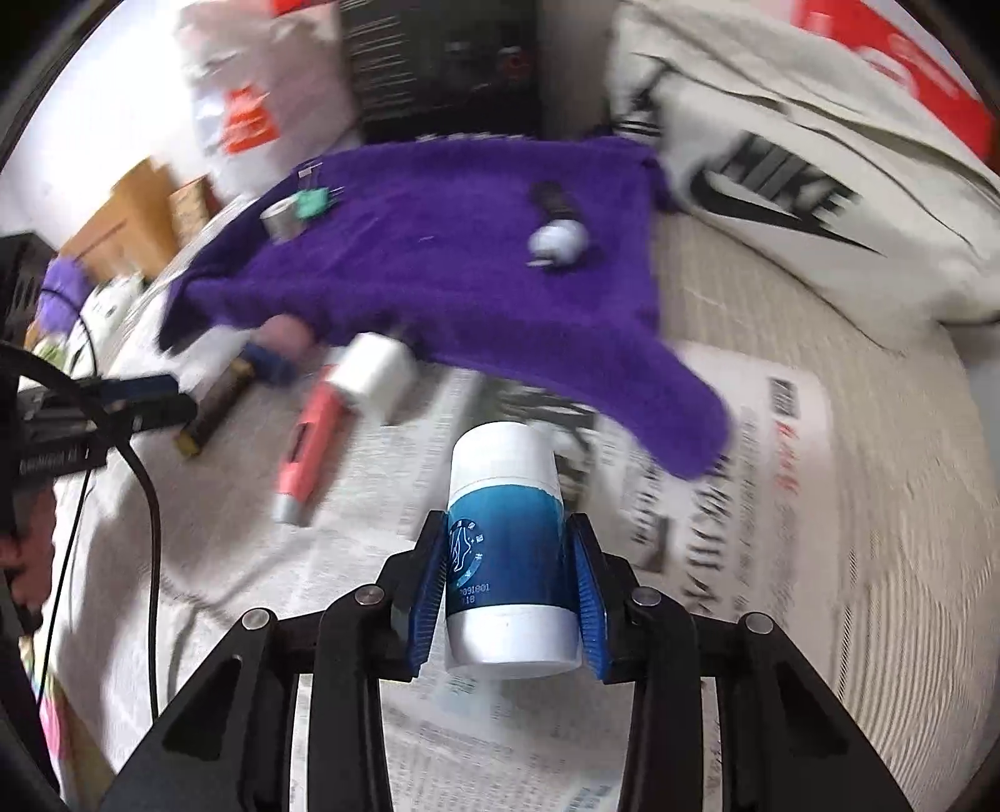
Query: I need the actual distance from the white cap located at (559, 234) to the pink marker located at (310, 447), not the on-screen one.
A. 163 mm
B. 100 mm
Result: A
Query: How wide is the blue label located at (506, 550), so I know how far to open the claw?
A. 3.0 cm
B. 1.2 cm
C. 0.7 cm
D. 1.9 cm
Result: A
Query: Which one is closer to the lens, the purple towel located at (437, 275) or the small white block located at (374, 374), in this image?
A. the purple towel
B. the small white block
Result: B
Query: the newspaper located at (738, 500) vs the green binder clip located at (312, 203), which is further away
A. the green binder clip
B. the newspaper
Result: A
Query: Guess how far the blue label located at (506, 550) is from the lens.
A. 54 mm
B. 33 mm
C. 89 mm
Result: C
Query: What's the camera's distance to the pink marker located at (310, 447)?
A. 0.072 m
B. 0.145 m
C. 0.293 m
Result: B
